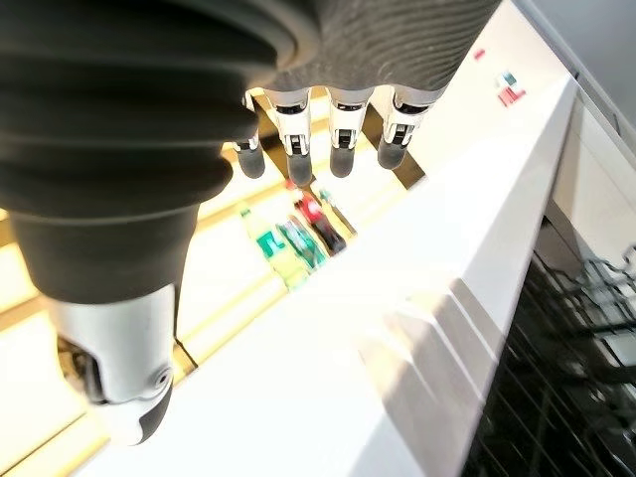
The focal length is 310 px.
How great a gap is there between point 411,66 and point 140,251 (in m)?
0.08

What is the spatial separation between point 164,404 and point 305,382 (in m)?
0.06

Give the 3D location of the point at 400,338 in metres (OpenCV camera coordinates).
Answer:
(0.036, 0.031, 0.117)

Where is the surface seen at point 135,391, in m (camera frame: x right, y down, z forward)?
(-0.038, 0.031, 0.071)

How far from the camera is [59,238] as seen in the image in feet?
0.17

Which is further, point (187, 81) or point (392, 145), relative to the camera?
point (392, 145)

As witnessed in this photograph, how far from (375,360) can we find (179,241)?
3.26 inches

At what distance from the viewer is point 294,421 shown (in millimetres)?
110

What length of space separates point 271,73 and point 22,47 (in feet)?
0.13

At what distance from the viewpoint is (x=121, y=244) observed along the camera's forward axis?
0.05m

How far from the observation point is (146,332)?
0.07 metres

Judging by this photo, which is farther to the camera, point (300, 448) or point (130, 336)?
point (300, 448)

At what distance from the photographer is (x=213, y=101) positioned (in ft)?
0.17

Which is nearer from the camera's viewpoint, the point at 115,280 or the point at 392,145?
the point at 115,280

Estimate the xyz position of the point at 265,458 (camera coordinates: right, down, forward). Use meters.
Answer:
(-0.012, 0.067, 0.103)

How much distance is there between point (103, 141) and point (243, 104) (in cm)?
3.0

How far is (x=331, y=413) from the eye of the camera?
0.340 ft

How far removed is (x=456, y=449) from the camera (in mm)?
92

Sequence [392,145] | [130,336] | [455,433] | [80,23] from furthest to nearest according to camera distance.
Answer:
[392,145]
[455,433]
[130,336]
[80,23]

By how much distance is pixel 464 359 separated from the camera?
0.375 ft

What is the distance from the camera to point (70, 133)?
0.04m

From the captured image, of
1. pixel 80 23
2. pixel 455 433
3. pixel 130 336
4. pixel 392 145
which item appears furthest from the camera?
pixel 392 145

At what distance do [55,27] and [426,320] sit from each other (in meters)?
0.12
